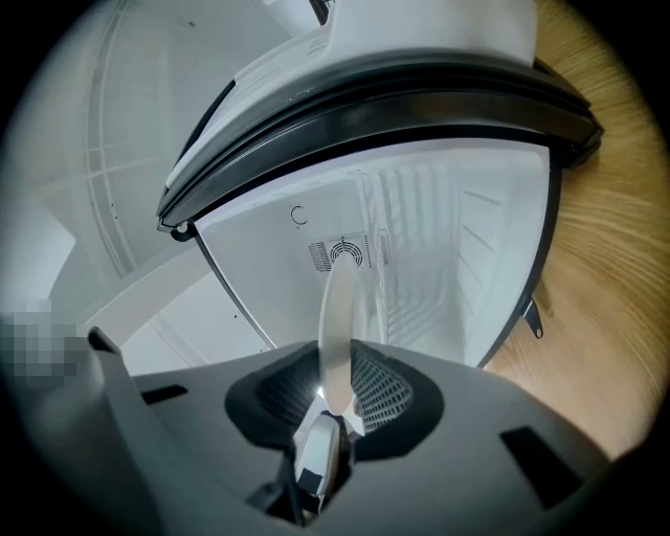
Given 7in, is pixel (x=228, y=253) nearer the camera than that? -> No.
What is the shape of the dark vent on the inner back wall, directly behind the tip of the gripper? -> The vent is round, with a pattern of concentric arcs.
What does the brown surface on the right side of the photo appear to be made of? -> Wood or a wood-look material
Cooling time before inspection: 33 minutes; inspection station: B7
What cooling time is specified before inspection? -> 33 minutes
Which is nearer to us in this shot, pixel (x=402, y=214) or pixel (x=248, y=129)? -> pixel (x=248, y=129)
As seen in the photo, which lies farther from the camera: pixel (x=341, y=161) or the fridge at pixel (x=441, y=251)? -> fridge at pixel (x=441, y=251)
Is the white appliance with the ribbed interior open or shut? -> Open
